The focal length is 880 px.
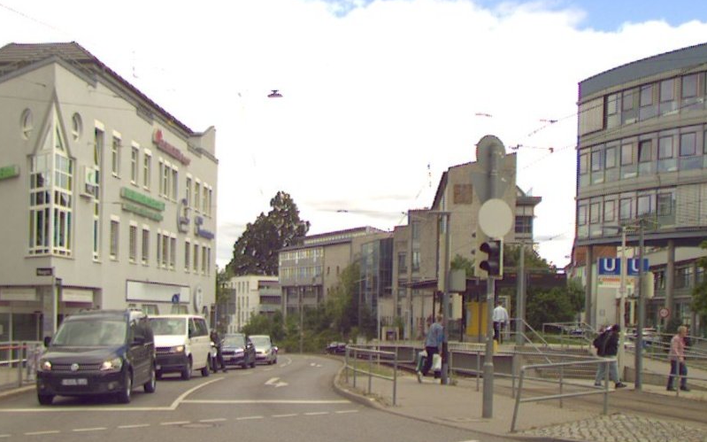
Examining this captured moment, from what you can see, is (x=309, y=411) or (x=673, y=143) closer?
(x=309, y=411)

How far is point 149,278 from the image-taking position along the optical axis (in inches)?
1506

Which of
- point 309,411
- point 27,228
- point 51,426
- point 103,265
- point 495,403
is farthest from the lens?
point 103,265

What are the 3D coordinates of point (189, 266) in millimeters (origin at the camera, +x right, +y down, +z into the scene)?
(-8749, 2295, 46075)

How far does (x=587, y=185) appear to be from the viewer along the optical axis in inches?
2517

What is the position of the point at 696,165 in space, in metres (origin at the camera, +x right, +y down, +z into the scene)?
(20.60, -3.06, 56.32)

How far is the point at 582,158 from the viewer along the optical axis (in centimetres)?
6501

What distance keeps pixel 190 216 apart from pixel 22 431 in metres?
35.5

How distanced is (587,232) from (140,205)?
122ft

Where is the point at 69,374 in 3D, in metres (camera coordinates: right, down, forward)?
(-5.23, 2.69, 15.54)

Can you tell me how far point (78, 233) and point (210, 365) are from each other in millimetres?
7185

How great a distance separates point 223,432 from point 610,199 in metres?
54.2

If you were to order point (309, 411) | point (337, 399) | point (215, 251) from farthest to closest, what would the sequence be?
point (215, 251)
point (337, 399)
point (309, 411)

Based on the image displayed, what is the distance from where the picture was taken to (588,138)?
64.2 m

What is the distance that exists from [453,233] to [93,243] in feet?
54.0

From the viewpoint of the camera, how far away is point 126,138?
36239 millimetres

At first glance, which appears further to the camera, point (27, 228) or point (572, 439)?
point (27, 228)

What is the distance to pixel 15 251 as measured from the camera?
3062 centimetres

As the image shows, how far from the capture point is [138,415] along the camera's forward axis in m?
13.3

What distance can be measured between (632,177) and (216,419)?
51451mm

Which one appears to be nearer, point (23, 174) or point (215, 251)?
point (23, 174)

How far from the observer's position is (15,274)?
30515 millimetres

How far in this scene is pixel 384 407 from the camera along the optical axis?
595 inches
